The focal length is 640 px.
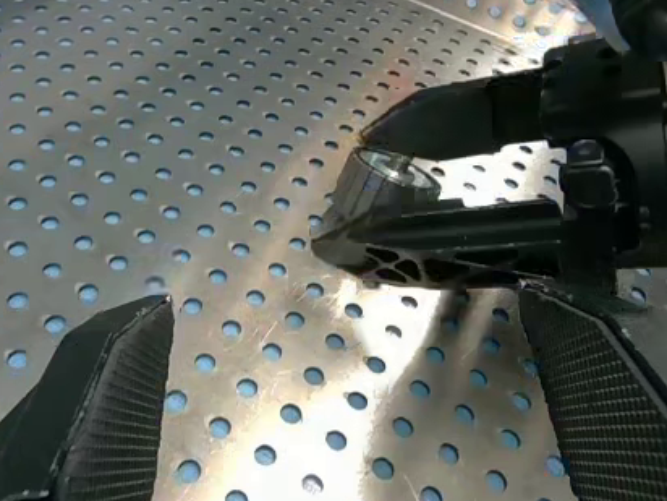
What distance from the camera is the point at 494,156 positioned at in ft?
0.964

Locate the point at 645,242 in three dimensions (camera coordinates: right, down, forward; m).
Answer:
(0.080, -0.002, 0.169)

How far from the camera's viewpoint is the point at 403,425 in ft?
0.637

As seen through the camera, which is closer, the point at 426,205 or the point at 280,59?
the point at 426,205

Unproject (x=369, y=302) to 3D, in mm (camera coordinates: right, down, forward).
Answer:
(12, 18, 221)

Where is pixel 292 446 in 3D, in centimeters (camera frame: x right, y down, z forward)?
(-1.2, 5.5, 18.1)

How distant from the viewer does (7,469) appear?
0.059 m

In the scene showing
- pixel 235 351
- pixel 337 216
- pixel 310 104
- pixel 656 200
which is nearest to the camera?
pixel 656 200

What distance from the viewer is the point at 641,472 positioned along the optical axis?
7.4 centimetres

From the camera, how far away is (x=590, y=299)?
0.091m

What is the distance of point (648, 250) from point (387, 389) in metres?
0.083

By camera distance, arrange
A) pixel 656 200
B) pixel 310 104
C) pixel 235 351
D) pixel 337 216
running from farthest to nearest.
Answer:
1. pixel 310 104
2. pixel 337 216
3. pixel 235 351
4. pixel 656 200

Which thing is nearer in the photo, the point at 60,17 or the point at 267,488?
the point at 267,488

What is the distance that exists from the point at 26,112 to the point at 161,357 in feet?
0.630

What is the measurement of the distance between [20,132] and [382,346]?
16.2 cm

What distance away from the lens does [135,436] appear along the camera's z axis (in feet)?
0.273

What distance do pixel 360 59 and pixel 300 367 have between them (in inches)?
7.45

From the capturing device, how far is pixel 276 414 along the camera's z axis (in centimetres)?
18.6

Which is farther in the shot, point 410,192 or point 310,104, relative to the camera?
point 310,104

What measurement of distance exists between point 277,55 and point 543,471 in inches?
8.70

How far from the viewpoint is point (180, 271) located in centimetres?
21.3

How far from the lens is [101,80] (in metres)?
0.272

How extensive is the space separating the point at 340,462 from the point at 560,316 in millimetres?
104
